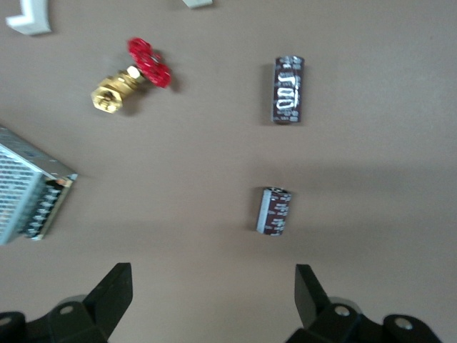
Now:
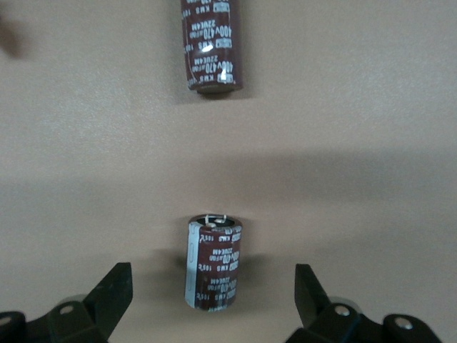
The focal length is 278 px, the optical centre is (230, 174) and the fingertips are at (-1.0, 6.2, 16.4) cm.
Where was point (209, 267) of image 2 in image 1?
[273, 212]
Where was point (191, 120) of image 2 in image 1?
[268, 135]
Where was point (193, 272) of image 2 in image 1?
[265, 214]
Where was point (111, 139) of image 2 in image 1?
[222, 141]
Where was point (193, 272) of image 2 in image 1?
[264, 214]
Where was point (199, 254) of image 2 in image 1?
[269, 205]
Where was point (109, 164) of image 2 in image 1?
[219, 154]
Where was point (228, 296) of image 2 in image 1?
[281, 229]
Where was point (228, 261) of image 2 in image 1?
[283, 210]
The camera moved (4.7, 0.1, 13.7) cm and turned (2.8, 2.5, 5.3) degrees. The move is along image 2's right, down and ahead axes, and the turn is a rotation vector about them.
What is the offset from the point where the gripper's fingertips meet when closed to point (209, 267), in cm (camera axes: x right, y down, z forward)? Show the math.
Same point in image 1: (273, 212)
Lens distortion: small
Corrected for the turn = (273, 212) rotated by (-2.8, -2.5, -5.3) degrees = (265, 222)
Parallax in x = 265 − 209 = 56 px
Pixels from centre = 265 − 230 = 35 px
Depth = (focal length × move right − pixels from centre × move ahead) / parallax = (278 × 4.7 − 35 × 13.7) / 56 = (1306.6 − 479.5) / 56 = 827.1 / 56 = 14.8 cm
Right of the camera = (x − centre x) × depth / focal length = (209 − 230) × 14.8 / 278 = -1.1 cm
Down from the camera = (y − centre y) × depth / focal length = (267 − 174) × 14.8 / 278 = 5.0 cm
From the fingertips = (right, down, depth) − fingertips = (-1.1, 5.0, 14.8) − (-1.0, 6.2, 16.4) = (-0.1, -1.2, -1.6) cm
Would closing now pinch that exact spot? maybe
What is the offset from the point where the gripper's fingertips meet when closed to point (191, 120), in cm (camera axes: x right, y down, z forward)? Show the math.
Same point in image 1: (268, 135)
Lens distortion: small
Corrected for the turn = (268, 135) rotated by (-2.8, -2.5, -5.3) degrees = (252, 146)
Parallax in x = 252 − 191 = 61 px
Pixels from centre = 252 − 230 = 22 px
Depth = (focal length × move right − pixels from centre × move ahead) / parallax = (278 × 4.7 − 22 × 13.7) / 61 = (1306.6 − 301.4) / 61 = 1005.2 / 61 = 16.5 cm
Right of the camera = (x − centre x) × depth / focal length = (191 − 230) × 16.5 / 278 = -2.3 cm
Down from the camera = (y − centre y) × depth / focal length = (120 − 174) × 16.5 / 278 = -3.2 cm
From the fingertips = (right, down, depth) − fingertips = (-2.3, -3.2, 16.5) − (-1.0, 6.2, 16.4) = (-1.3, -9.4, 0.1) cm
Would closing now pinch that exact spot? no
